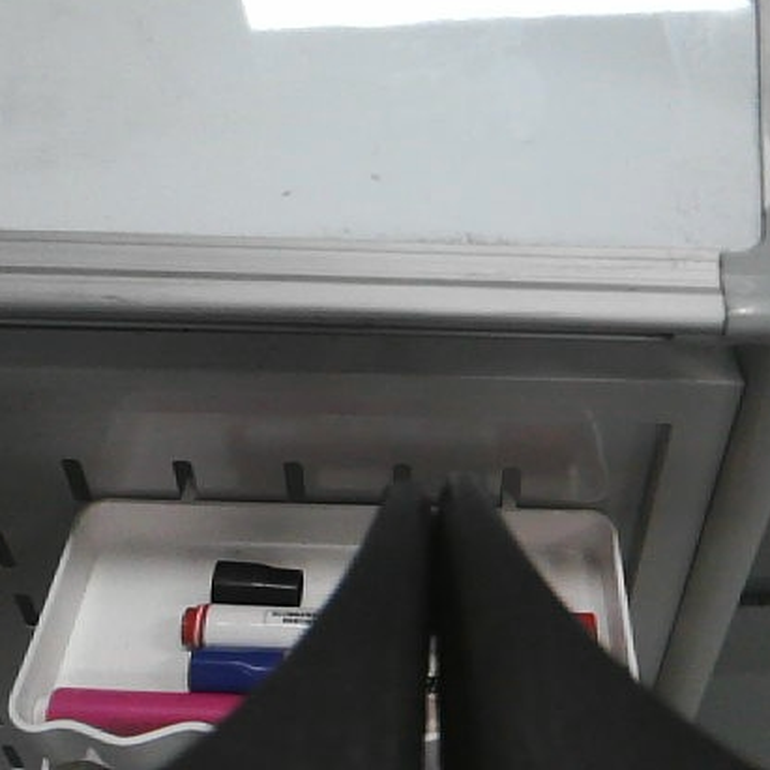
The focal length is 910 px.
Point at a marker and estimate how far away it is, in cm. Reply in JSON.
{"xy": [208, 624], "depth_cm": 32.3}
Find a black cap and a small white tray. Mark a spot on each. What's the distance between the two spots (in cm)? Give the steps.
Black cap: at (236, 581), depth ≈ 33.6 cm
Small white tray: at (137, 562), depth ≈ 34.4 cm
Difference across the image ≈ 3.9 cm
Depth difference = 34.4 − 33.6 = 0.8 cm
Straight-line distance = √(difference across the image² + depth difference²) = √(3.9² + 0.8²) = 4.0 cm
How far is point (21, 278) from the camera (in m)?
0.222
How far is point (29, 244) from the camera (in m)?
0.225
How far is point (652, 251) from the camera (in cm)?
22.6
